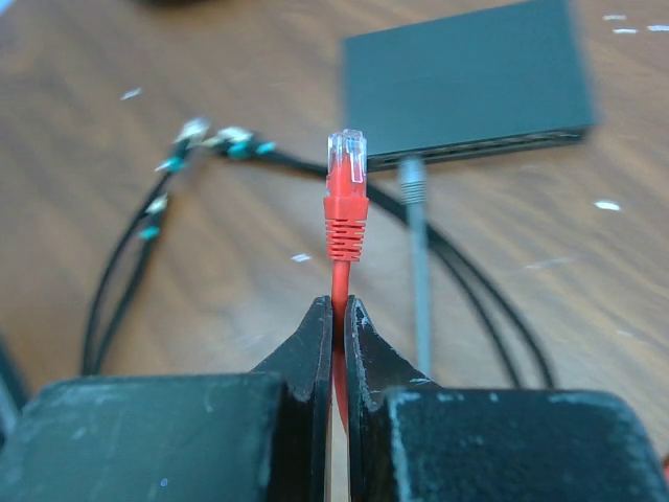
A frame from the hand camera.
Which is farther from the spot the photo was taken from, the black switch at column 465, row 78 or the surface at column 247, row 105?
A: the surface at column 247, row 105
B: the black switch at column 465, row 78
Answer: A
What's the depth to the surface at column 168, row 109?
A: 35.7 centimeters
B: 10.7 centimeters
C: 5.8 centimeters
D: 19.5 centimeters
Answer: A
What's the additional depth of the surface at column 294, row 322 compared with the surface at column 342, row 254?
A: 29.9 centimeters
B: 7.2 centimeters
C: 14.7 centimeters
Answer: C
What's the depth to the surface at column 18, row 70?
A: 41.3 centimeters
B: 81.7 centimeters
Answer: A
